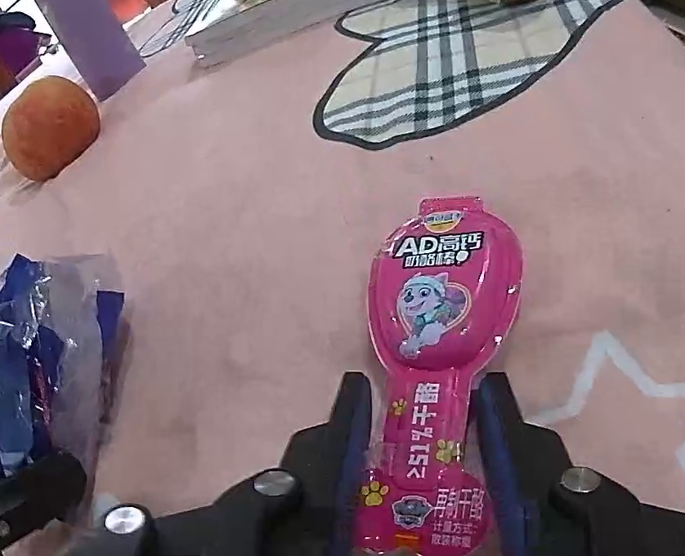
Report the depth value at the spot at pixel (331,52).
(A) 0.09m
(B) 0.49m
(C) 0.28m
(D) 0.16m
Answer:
(C)
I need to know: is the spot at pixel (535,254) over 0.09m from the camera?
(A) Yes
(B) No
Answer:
(A)
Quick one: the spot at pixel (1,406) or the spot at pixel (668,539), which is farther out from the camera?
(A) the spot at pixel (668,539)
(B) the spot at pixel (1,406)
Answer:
(B)
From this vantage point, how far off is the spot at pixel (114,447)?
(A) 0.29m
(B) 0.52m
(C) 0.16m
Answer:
(C)
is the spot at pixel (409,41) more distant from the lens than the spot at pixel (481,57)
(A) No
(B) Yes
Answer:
(B)
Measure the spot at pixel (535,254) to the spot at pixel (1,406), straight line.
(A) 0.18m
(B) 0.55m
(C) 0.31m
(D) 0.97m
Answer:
(A)
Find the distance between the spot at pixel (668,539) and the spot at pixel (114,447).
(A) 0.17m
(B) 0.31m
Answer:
(A)
